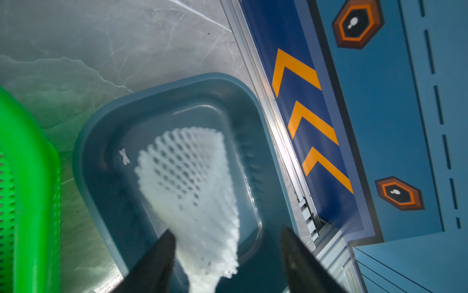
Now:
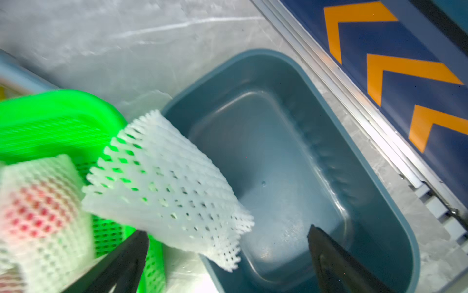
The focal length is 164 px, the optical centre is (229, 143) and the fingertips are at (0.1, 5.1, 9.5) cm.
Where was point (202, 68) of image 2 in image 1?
[153, 55]
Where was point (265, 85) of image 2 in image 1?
[222, 103]
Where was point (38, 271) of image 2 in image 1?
out of view
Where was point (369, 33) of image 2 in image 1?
[302, 87]
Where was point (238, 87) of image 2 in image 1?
[196, 97]
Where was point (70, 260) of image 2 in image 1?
out of view
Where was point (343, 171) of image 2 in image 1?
[263, 181]
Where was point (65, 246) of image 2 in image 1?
out of view
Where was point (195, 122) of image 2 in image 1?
[144, 118]
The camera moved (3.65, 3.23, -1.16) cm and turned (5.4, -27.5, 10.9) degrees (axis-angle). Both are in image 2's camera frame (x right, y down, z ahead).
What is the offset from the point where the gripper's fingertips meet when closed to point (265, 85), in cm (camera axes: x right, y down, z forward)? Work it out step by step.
In image 1: (222, 103)
Lens distortion: small
With the camera's turn undone = (222, 103) rotated by (-5.4, 27.5, -10.9) degrees = (298, 111)
Disparity in x = 298 − 265 = 33 px
Pixels from centre = 298 − 229 = 69 px
Depth = (focal length × move right − pixels from centre × move ahead) ÷ disparity = (164 × 3.65 − 69 × (-1.16)) ÷ 33 = (598.6 − (-80.04)) ÷ 33 = 678.64 ÷ 33 = 20.6 cm
Right of the camera ≈ 4.6 cm
Down from the camera ≈ -6.7 cm
From the fingertips = (right, down, depth) − fingertips = (4.6, -6.7, 20.6) − (0.1, 5.1, 9.5) = (4.5, -11.8, 11.1) cm
Between the fingers? no
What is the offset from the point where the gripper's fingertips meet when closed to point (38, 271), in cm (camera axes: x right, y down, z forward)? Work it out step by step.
In image 1: out of view, so can't triangulate
Depth ≈ 16.8 cm
Right of the camera ≈ -19.6 cm
Down from the camera ≈ 12.3 cm
From the fingertips = (right, down, depth) − fingertips = (-19.6, 12.3, 16.8) − (0.1, 5.1, 9.5) = (-19.7, 7.2, 7.3) cm
Between the fingers? no
